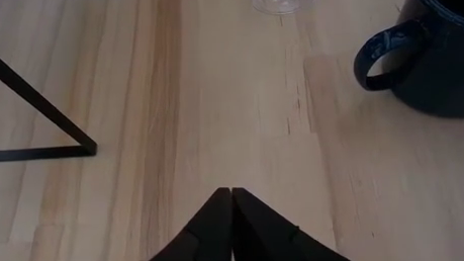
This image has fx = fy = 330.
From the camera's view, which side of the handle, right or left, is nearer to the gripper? Left
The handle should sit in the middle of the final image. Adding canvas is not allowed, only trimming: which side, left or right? Left
